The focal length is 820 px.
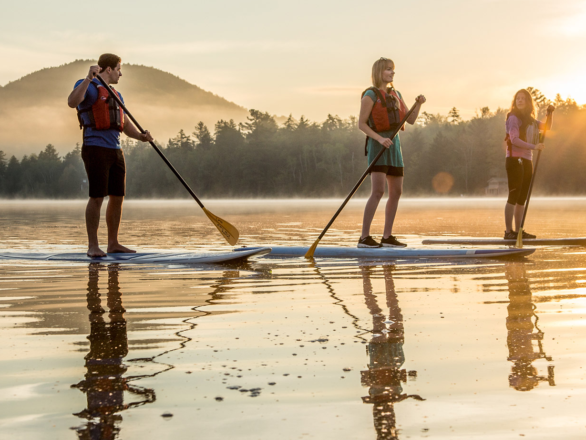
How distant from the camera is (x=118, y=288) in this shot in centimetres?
657

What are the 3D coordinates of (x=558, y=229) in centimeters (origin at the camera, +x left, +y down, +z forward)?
(-466, 17, 1424)

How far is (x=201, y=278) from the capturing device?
23.8ft

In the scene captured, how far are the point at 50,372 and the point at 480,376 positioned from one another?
175 centimetres

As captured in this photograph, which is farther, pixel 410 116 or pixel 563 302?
pixel 410 116

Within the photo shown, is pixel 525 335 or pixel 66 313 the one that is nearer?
pixel 525 335

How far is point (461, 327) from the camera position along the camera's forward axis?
441 cm

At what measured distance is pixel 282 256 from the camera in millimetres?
9225

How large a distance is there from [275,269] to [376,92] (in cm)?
263

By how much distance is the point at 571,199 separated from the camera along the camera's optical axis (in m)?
65.1

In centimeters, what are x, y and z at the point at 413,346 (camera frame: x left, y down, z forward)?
(-57, 60, 387)

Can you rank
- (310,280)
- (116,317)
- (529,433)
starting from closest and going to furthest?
1. (529,433)
2. (116,317)
3. (310,280)

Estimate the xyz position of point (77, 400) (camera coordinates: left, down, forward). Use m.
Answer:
(0.76, 0.64, 2.94)

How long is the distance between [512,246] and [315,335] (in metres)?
5.68

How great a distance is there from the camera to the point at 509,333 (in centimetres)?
415

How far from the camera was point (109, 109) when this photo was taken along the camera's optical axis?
28.4ft

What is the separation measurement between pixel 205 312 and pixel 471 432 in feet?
9.37

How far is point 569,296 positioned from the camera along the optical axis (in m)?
5.59

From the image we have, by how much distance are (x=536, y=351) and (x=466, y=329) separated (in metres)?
0.71

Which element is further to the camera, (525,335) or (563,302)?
(563,302)

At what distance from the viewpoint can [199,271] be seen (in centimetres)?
794

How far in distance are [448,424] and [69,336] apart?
7.99 ft

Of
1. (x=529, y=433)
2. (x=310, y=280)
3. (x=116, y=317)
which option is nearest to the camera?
(x=529, y=433)
